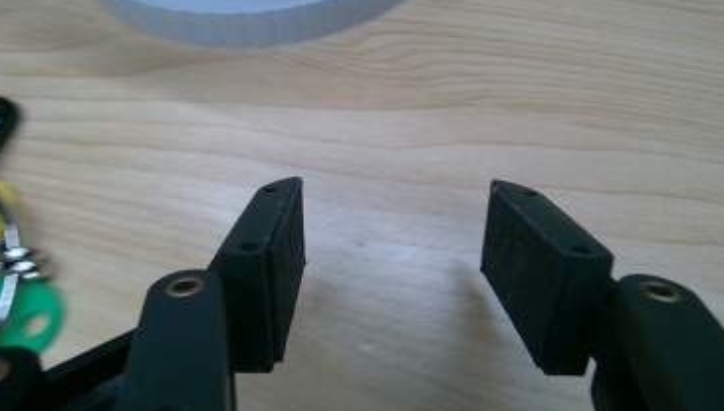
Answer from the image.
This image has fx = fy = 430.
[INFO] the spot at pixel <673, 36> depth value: 161 mm
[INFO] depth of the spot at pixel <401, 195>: 129 mm
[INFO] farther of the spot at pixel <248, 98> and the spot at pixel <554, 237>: the spot at pixel <248, 98>
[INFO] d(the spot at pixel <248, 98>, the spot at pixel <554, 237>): 113 mm
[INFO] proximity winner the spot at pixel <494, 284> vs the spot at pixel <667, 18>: the spot at pixel <494, 284>
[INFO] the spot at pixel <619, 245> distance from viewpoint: 120 mm
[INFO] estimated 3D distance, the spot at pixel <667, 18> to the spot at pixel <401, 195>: 133 mm
